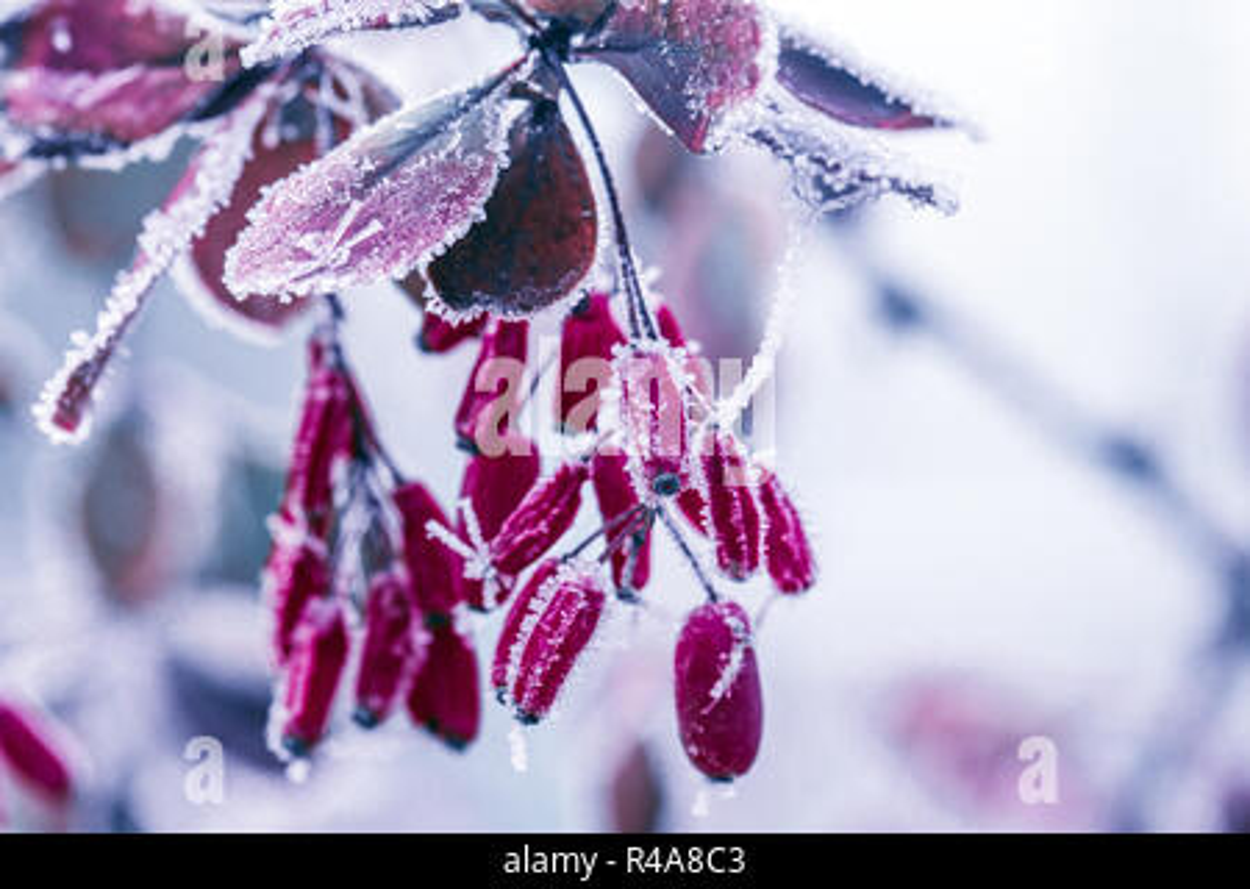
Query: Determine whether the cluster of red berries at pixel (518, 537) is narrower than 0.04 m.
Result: yep
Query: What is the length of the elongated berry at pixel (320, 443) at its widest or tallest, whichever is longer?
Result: approximately 0.011 m
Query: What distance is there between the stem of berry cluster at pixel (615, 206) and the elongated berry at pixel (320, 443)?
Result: approximately 0.027 m
